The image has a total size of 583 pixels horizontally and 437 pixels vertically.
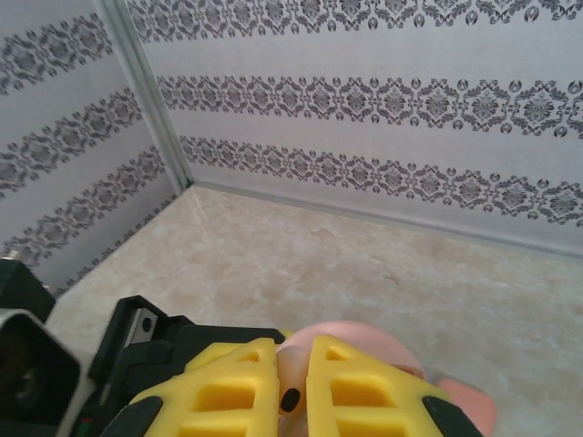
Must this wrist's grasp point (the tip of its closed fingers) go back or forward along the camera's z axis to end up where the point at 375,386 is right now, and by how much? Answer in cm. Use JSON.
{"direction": "back", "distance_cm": 2.2}

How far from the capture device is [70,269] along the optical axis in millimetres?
697

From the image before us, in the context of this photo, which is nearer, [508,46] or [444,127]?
[508,46]

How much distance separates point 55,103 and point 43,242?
0.249 metres

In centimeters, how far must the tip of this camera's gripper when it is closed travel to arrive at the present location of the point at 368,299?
43.7

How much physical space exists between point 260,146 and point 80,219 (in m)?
0.380

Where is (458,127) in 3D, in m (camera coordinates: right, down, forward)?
(0.235, -0.134, 0.501)

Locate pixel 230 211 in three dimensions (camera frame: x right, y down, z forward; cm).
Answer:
(-12.4, -2.2, 73.4)

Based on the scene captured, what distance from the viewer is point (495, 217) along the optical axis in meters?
0.556

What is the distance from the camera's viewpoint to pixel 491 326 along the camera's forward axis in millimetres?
447

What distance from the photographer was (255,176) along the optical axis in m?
0.774

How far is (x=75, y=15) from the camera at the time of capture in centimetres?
61.2

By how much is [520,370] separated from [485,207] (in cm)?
24.8

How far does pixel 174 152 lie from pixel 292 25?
1.424ft

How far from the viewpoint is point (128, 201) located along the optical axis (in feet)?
2.564

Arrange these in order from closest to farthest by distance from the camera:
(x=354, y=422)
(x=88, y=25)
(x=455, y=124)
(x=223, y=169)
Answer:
1. (x=354, y=422)
2. (x=455, y=124)
3. (x=88, y=25)
4. (x=223, y=169)

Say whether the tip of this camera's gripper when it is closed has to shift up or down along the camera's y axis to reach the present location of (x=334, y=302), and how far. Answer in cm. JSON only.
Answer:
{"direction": "down", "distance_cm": 8.0}

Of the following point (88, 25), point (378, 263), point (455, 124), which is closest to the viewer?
point (455, 124)

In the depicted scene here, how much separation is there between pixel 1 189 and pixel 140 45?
365mm

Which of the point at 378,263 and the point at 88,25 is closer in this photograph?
the point at 378,263

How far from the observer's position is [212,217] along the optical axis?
0.727 meters

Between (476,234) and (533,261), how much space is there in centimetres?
9.2

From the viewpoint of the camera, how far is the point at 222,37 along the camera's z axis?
60.2cm

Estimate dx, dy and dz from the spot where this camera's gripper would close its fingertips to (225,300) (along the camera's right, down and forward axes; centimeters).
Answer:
(-10.3, 8.6, 45.9)

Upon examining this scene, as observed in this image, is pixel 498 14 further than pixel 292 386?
Yes

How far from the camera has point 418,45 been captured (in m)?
0.462

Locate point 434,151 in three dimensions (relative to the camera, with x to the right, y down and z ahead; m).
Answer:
(0.216, -0.107, 0.541)
